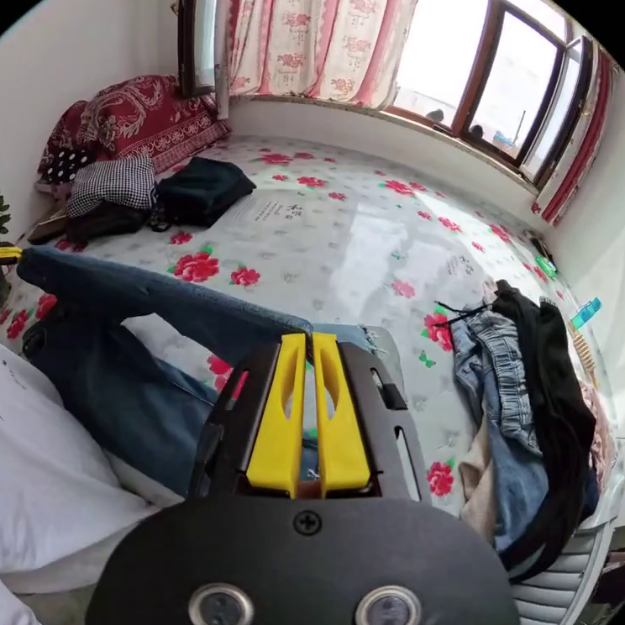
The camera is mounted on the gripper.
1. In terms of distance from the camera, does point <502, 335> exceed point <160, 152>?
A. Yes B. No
B
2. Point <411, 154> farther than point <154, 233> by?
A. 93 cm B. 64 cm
A
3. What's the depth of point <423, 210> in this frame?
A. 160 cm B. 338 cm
A
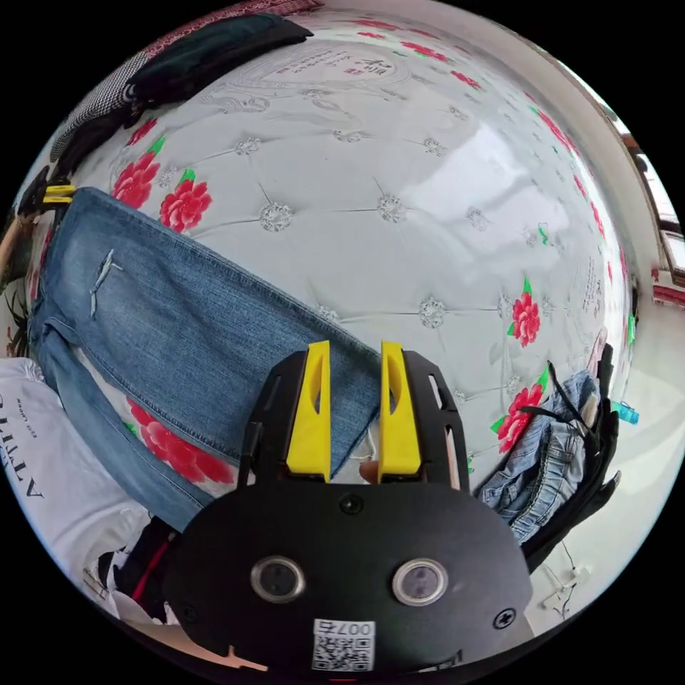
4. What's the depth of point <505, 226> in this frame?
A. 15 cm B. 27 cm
B
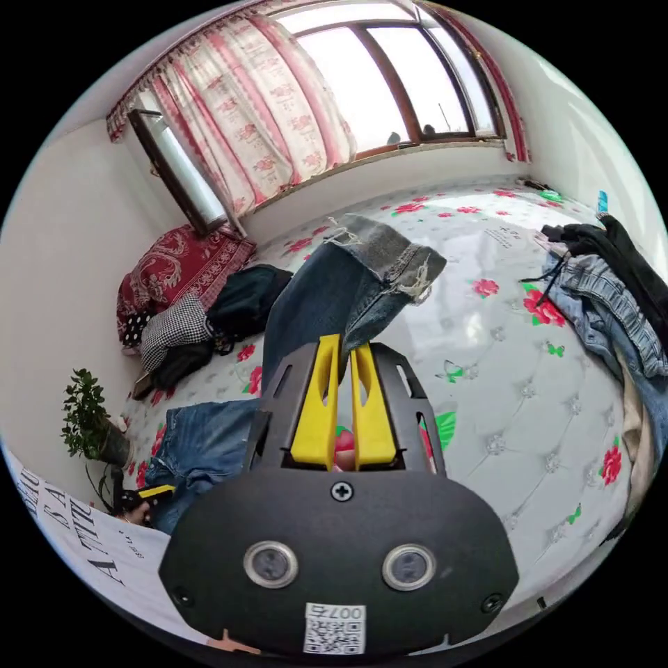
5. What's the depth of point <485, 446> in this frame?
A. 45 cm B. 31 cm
B
